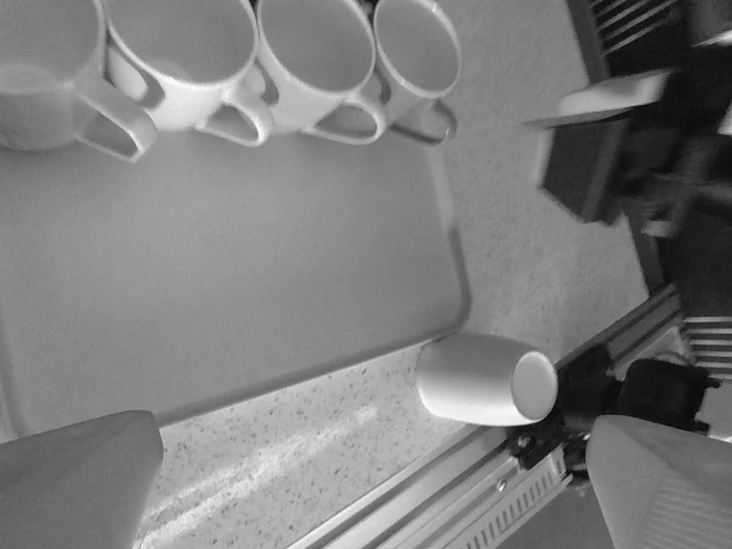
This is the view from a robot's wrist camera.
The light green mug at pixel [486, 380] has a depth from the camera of 0.356 meters.
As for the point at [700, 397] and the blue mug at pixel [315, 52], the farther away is the point at [700, 397].
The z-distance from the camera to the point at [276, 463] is 0.347 meters.
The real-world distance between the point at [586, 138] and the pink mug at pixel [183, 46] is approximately 0.231 meters.
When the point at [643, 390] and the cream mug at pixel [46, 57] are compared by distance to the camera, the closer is the cream mug at pixel [46, 57].
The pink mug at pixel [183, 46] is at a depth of 0.259 meters.
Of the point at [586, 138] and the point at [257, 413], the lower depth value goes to the point at [586, 138].
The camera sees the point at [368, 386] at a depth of 0.397 meters.
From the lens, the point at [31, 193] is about 0.282 meters away.
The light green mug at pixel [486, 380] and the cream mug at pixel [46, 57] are 0.342 meters apart.
